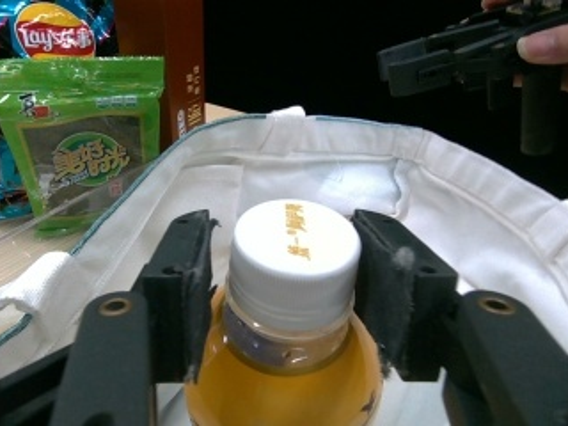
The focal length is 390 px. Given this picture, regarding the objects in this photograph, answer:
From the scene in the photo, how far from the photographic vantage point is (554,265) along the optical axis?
0.218 m

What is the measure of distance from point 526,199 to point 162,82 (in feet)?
0.819

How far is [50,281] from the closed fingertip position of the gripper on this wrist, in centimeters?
7.9

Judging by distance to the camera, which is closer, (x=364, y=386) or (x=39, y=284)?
(x=364, y=386)

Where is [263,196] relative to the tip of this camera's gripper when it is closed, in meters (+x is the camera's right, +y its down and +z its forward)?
(-0.015, -0.018, 0.155)

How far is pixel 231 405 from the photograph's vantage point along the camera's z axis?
0.088 metres

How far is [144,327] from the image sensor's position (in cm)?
6.1

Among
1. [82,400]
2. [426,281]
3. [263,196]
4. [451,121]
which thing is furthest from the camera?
[451,121]

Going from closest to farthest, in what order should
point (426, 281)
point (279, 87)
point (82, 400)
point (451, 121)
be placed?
1. point (82, 400)
2. point (426, 281)
3. point (451, 121)
4. point (279, 87)

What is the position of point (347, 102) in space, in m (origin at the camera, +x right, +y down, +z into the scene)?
(0.186, -0.335, 1.180)

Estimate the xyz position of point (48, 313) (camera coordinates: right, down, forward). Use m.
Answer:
(-0.078, 0.033, 0.120)

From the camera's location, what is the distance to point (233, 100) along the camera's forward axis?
4.569 ft

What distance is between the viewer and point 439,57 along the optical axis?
0.268m

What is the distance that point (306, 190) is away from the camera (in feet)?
0.910

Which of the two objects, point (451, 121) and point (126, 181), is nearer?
point (126, 181)

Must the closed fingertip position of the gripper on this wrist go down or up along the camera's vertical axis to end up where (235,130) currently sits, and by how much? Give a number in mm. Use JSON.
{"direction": "up", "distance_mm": 53}

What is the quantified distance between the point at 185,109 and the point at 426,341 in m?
0.292

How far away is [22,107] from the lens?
0.234 meters

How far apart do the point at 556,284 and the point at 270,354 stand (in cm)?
19.6

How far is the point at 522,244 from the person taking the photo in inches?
9.44

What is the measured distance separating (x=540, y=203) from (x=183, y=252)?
22.6 centimetres

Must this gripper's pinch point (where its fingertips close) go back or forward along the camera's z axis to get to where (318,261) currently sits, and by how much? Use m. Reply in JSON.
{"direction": "back", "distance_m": 0.032}

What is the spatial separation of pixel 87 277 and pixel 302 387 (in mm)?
96

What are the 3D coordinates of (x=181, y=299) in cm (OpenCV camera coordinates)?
(-1.9, 1.6, 7.2)

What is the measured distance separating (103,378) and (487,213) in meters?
0.267

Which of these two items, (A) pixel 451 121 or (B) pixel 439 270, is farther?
(A) pixel 451 121

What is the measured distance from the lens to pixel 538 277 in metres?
0.227
